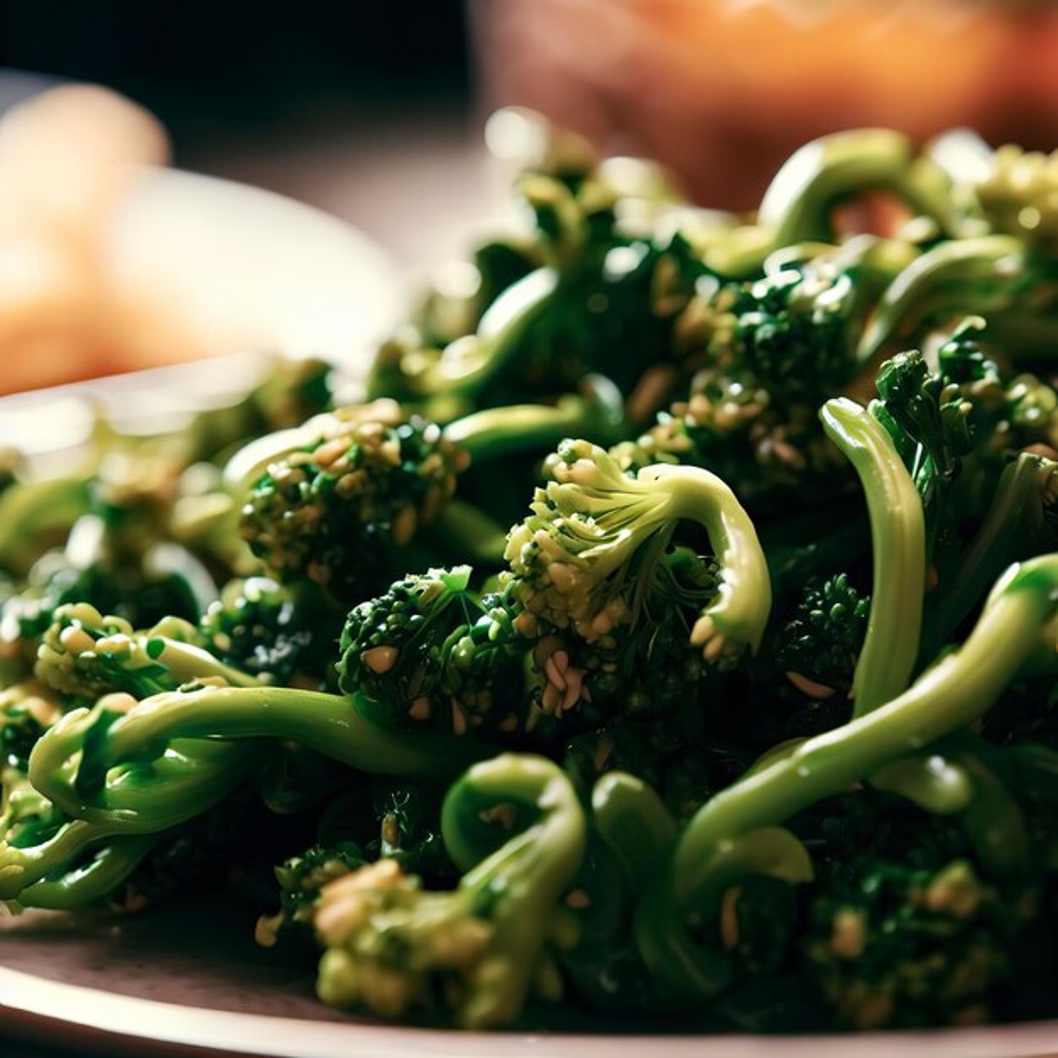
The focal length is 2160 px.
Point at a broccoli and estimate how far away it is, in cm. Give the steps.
Pixel: (382, 485)
Opposite edges: (244, 533), (612, 404)
Apparent span = √((612 − 244)² + (533 − 404)²) = 390 px
True span ≈ 6.1 cm
Depth = focal length × true span / apparent span = 2160 × 6.1 / 390 = 33.8 cm
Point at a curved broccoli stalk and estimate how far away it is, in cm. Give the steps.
Pixel: (237, 722)
Opposite edges: (41, 739), (484, 746)
Apparent span = √((484 − 41)² + (746 − 739)²) = 443 px
True span ≈ 6.2 cm
Depth = focal length × true span / apparent span = 2160 × 6.2 / 443 = 30.2 cm
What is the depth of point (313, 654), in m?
0.34
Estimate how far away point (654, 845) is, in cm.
28.7
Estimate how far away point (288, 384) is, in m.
0.41
